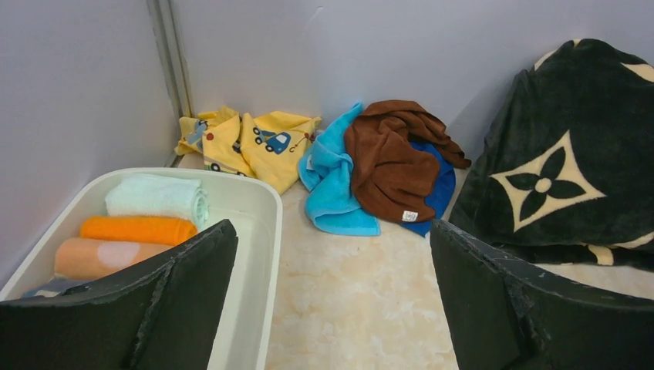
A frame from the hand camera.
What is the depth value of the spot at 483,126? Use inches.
27.5 inches
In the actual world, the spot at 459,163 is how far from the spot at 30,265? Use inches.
27.7 inches
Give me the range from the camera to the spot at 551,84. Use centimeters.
51.2 centimeters
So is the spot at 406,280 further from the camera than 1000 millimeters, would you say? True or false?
False
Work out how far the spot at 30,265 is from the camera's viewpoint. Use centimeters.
37.8 centimeters
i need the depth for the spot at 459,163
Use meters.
0.697 meters
